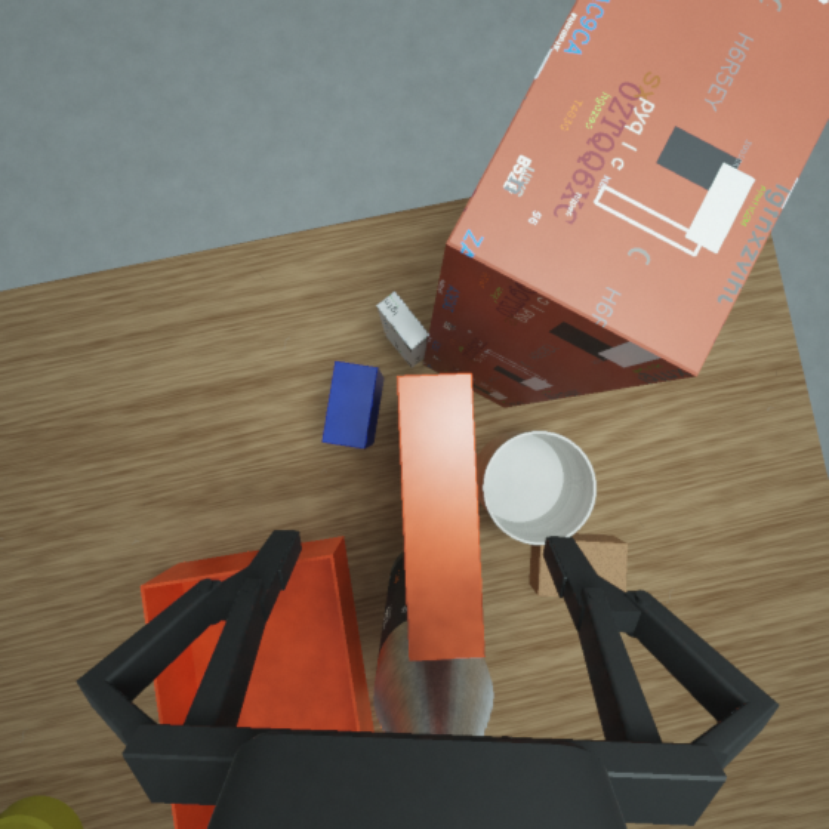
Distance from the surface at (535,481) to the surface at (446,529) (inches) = 8.0
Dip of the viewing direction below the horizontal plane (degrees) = 89
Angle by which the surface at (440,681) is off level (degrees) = 64
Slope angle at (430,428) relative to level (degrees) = 0
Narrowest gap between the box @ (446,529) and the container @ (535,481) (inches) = 1.0
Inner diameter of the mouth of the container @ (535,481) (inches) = 3.5
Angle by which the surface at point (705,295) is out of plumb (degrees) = 90
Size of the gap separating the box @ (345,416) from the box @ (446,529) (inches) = 0.9
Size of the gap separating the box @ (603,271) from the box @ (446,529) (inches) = 0.8
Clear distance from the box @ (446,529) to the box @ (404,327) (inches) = 1.2
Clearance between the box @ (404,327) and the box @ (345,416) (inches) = 1.1
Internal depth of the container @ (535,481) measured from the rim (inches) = 2.2
